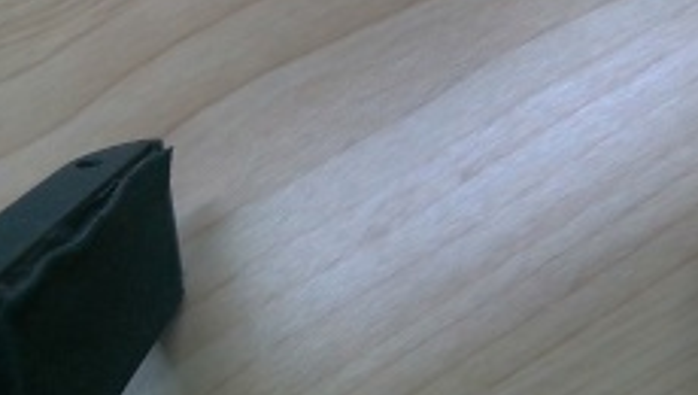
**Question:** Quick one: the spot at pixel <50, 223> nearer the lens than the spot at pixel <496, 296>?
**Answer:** yep

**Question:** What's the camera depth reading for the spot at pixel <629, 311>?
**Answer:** 4 in

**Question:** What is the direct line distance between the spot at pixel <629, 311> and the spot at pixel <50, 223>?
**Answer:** 3 in

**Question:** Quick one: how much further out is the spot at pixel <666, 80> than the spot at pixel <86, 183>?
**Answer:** 1 in

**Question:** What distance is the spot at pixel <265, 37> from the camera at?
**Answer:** 5 in

